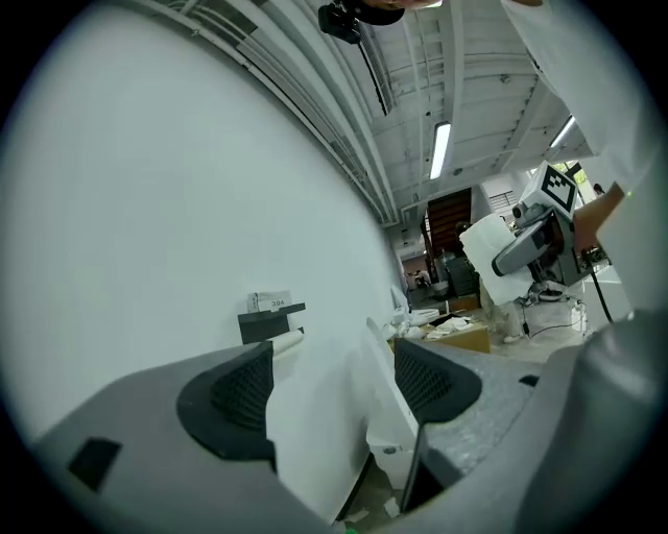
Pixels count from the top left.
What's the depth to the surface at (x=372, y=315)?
1263 mm.
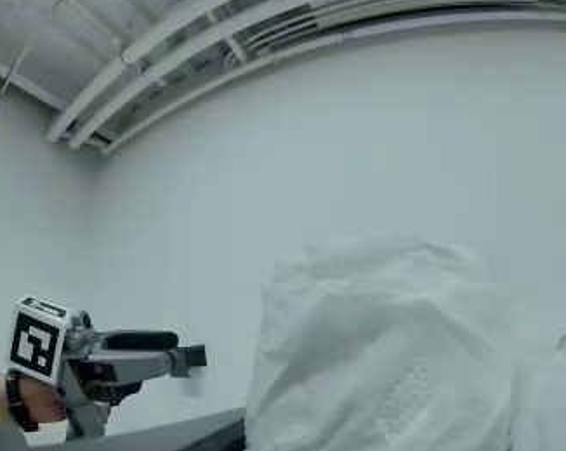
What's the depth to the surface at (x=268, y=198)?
1226 mm.
